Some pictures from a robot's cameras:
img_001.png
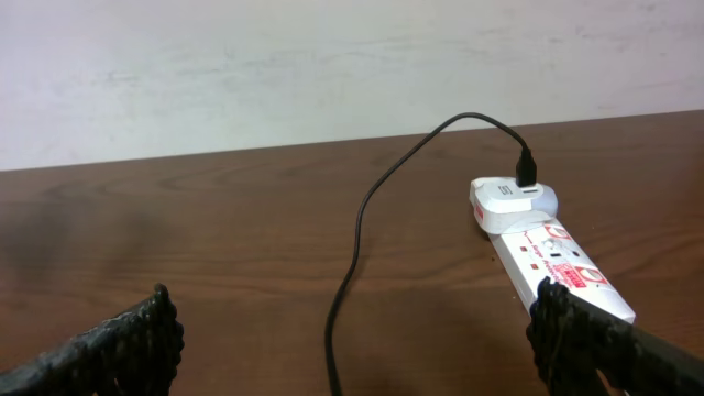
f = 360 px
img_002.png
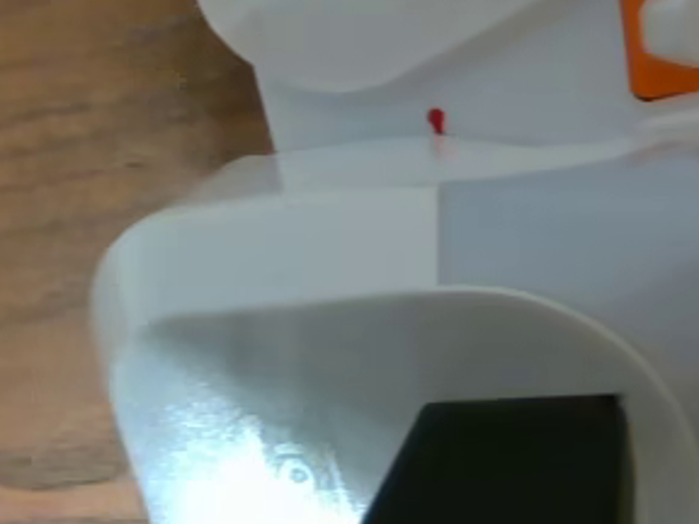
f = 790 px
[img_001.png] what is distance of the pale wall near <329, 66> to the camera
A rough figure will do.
553 millimeters

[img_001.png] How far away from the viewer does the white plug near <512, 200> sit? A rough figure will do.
318 millimeters

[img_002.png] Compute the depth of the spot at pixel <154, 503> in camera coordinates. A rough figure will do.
83 millimeters

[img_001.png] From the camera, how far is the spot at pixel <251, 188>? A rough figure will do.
507 millimeters

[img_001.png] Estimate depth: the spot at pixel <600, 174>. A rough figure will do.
440 millimeters

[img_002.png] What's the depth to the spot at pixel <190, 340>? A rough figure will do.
71 millimeters

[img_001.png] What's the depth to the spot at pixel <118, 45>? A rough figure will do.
536 millimeters

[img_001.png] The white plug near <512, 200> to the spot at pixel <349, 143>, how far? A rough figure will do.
329 millimeters

